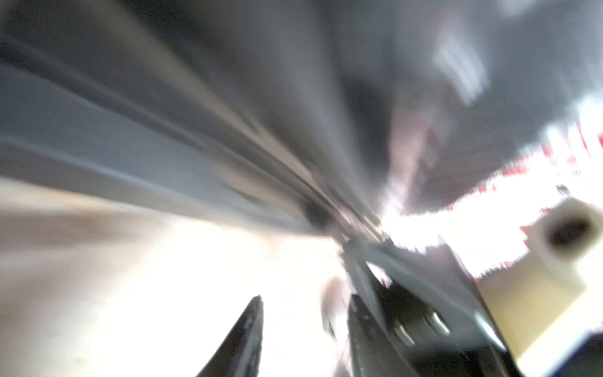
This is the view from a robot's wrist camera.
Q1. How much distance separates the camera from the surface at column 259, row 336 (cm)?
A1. 9.6

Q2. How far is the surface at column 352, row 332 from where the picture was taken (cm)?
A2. 8.5

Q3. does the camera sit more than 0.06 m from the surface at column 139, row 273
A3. Yes.

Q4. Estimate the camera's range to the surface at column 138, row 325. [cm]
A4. 11.0

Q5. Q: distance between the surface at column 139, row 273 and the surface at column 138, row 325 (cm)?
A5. 2.4

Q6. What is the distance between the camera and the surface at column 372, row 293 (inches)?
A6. 5.3

